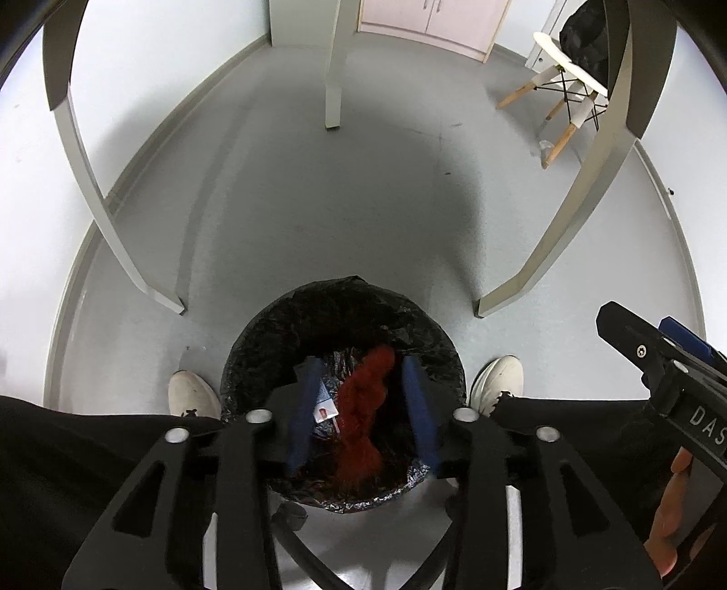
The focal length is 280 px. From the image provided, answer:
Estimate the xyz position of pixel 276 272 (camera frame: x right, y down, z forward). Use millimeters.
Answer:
(-178, -56, 577)

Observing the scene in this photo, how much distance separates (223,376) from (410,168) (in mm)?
685

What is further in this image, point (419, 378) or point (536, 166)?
point (536, 166)

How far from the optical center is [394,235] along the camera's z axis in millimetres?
630

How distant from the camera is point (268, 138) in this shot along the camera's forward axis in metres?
0.704

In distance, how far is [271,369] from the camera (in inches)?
14.28

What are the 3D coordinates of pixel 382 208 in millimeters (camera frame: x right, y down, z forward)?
(53, -217, 652)

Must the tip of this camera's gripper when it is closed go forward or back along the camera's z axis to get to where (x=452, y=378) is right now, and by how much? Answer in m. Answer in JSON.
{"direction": "forward", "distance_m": 0.153}

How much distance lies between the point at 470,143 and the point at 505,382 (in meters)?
0.753

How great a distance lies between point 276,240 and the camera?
600 millimetres

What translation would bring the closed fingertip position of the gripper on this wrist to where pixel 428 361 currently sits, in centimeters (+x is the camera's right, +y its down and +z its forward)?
(7.6, 3.6, 16.9)

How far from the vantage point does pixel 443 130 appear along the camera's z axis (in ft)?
2.574

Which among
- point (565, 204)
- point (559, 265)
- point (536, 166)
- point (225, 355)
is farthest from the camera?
point (536, 166)

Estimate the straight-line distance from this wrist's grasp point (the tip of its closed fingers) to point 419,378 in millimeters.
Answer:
35

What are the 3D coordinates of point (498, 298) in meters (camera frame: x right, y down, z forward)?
(0.266, 0.001, 0.494)

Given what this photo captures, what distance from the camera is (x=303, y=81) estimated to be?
2.713ft

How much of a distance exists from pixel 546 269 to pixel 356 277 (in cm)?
27.1

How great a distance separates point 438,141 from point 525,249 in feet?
1.407

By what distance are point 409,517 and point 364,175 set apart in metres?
0.810

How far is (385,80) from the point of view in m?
0.871

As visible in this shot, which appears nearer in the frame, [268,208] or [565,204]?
[565,204]

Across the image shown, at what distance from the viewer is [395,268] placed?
0.604m

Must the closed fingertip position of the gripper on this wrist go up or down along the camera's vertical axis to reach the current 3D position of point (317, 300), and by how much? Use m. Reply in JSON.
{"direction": "up", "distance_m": 0.033}

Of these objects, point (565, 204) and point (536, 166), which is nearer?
point (565, 204)

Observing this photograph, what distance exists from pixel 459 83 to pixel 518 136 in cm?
39.6

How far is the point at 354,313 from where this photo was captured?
13.88 inches

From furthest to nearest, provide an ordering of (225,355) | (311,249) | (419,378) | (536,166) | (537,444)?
(536,166)
(311,249)
(225,355)
(419,378)
(537,444)
